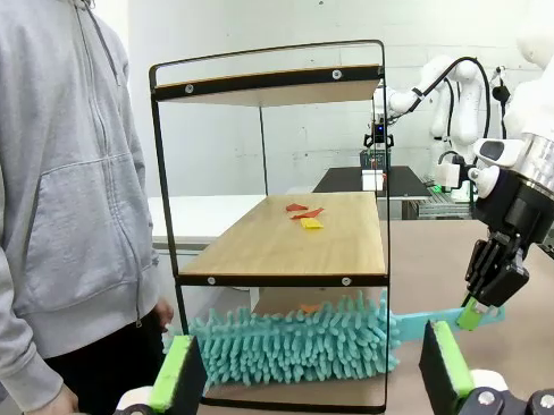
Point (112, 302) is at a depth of fifty-seven centimetres.
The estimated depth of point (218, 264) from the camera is forty centimetres.
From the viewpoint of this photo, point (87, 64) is fifty-four centimetres away.
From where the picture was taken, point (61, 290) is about forty-eight centimetres away.
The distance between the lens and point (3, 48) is thirty-seven centimetres.
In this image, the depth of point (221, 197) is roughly one hundred sixty-two centimetres.
